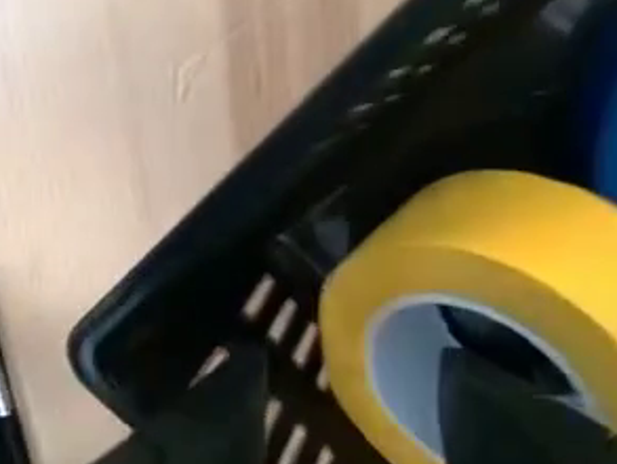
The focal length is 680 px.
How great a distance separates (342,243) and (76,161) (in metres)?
0.060

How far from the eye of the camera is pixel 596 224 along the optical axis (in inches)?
4.00

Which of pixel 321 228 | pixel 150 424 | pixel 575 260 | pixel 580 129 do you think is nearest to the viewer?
pixel 150 424

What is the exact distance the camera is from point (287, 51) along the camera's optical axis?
0.131 metres

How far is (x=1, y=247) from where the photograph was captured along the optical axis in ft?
0.521

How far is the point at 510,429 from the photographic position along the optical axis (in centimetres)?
7.8

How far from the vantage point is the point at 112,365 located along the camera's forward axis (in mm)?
94

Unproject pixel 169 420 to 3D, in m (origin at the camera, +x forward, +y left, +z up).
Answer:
(0.076, 0.016, -0.021)

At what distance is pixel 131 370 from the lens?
3.83 inches

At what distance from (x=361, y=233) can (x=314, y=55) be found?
3.7cm

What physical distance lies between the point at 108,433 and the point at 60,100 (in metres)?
0.085

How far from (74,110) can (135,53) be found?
1.9cm

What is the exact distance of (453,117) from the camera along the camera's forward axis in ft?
0.430

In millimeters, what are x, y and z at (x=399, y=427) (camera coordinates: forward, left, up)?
(118, -16, -34)

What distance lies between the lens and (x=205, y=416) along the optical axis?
78 millimetres

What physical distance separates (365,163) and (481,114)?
24 mm

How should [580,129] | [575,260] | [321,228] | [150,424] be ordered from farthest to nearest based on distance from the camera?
[321,228]
[580,129]
[575,260]
[150,424]

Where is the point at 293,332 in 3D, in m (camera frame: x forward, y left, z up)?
(0.140, 0.003, -0.021)

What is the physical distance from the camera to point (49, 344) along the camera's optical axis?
0.546 ft

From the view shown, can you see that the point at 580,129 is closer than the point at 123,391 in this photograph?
No

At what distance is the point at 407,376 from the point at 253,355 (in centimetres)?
3.3

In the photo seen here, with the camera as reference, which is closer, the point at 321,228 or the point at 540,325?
the point at 540,325
